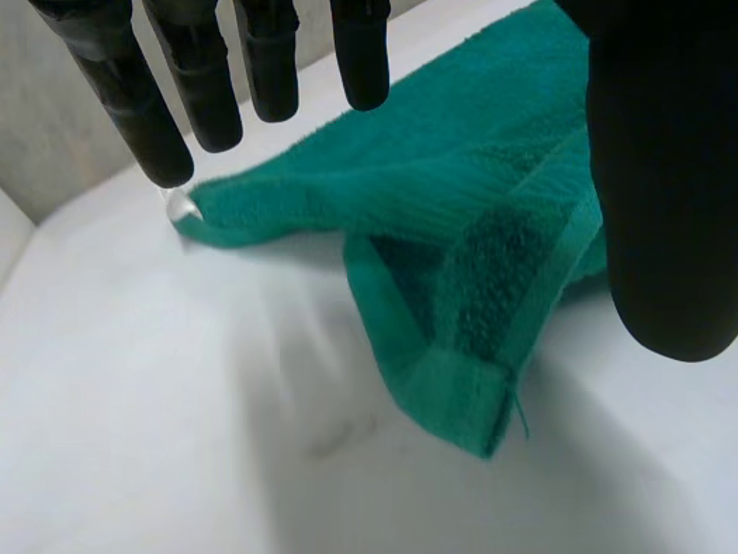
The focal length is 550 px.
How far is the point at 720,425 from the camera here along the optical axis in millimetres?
154

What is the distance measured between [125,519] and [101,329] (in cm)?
17.5

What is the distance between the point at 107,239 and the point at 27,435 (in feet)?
0.783

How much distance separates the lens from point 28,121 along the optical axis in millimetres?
627

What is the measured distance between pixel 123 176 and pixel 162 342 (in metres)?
0.417

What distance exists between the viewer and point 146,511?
0.720 ft

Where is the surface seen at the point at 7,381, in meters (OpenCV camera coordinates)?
(-0.242, 0.070, 0.366)

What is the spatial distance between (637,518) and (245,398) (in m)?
0.164

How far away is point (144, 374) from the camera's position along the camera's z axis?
0.299 meters

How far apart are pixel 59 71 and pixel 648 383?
67.0 cm

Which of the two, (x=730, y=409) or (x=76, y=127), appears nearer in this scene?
(x=730, y=409)

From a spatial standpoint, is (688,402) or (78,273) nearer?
(688,402)

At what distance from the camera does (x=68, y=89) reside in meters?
0.622

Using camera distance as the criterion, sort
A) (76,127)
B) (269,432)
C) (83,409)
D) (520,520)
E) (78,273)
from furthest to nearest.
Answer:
(76,127)
(78,273)
(83,409)
(269,432)
(520,520)

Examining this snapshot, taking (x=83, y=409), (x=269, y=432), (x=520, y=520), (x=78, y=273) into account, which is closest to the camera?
(x=520, y=520)

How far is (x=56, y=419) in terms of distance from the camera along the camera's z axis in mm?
303

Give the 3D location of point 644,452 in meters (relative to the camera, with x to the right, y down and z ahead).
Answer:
(0.079, 0.050, 0.157)

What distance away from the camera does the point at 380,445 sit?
0.196 metres

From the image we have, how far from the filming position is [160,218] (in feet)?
1.594

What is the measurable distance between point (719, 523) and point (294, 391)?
0.158 m

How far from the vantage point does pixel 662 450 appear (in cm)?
15.5

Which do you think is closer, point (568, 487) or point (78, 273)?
point (568, 487)

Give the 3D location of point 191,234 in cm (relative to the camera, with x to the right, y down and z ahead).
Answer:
(-13.4, -3.2, 41.6)
